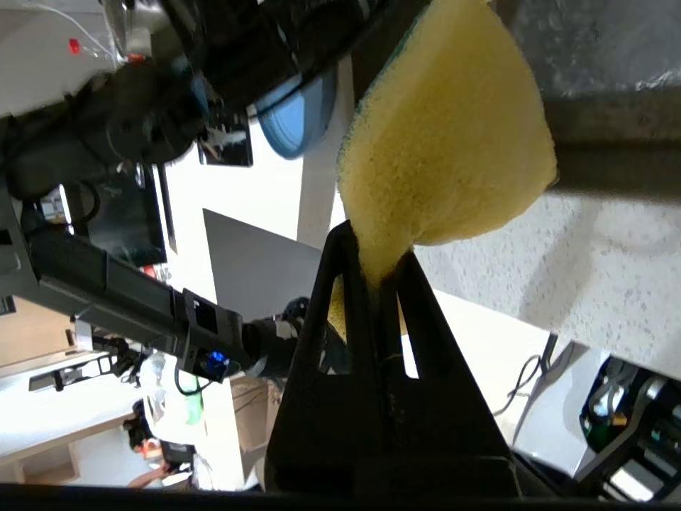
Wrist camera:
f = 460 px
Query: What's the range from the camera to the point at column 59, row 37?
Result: 4.8ft.
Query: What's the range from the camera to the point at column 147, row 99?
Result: 1.1ft.
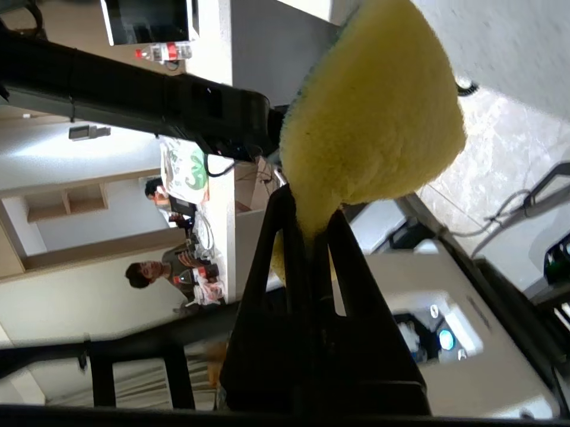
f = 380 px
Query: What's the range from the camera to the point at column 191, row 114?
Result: 1.5ft.
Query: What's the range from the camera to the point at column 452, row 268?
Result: 1.4ft.
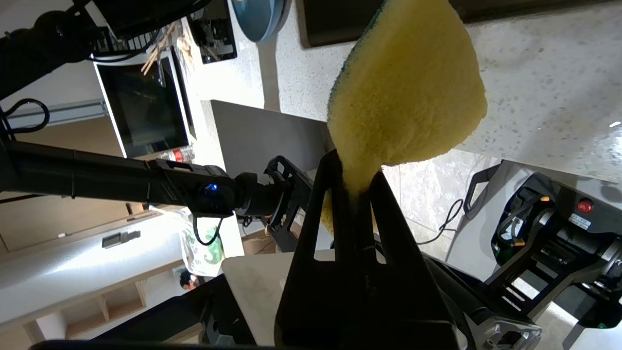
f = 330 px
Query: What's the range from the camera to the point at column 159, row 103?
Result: 4.4ft.
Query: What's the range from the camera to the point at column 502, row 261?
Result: 3.2ft.
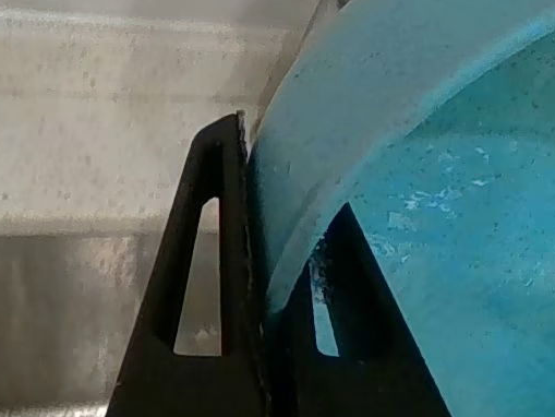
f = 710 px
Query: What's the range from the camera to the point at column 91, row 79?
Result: 1.5ft.
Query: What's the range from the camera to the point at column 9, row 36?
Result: 1.3ft.
